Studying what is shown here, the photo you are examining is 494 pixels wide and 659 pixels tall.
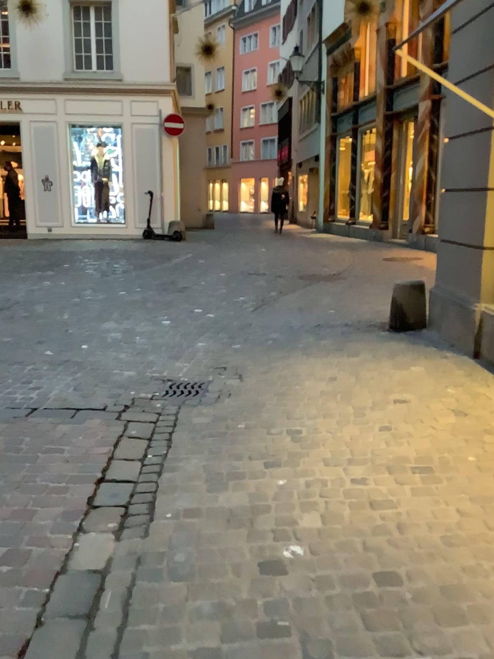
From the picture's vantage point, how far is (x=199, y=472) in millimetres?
3035

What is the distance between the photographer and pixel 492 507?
101 inches

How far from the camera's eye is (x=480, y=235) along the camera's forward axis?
4713mm

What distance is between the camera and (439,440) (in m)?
3.26

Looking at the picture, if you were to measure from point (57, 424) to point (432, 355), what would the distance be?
8.80ft

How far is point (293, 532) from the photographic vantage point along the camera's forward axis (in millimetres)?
2468

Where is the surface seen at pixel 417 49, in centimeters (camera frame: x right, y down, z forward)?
(99, -162, 380)

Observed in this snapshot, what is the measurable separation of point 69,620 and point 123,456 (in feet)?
4.05

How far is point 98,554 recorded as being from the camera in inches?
92.6

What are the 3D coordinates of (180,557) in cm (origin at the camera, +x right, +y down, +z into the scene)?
(-23, 79, 233)

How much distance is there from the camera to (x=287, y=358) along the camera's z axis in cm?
485

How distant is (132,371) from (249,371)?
0.80 m

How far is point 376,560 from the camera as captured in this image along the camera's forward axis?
2.24 m

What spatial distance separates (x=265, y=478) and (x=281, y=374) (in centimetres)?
159

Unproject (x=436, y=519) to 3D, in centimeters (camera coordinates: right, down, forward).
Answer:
(71, 71, 249)

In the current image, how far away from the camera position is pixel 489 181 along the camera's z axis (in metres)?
4.59

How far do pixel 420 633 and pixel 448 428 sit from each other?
1667 mm
